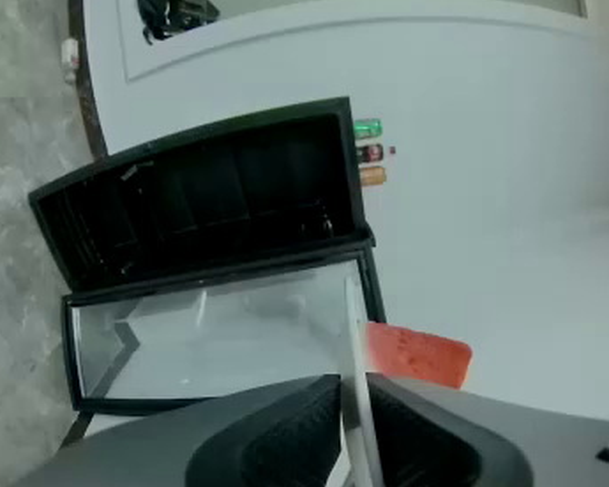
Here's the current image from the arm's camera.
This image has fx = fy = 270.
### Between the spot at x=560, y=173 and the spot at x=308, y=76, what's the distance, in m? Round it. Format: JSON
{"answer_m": 1.19}

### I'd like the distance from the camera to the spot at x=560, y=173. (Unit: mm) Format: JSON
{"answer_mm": 858}

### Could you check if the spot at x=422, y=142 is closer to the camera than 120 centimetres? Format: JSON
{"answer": true}

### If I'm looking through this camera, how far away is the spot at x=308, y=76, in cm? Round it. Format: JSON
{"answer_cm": 88}

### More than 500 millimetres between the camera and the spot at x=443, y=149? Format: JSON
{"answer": true}

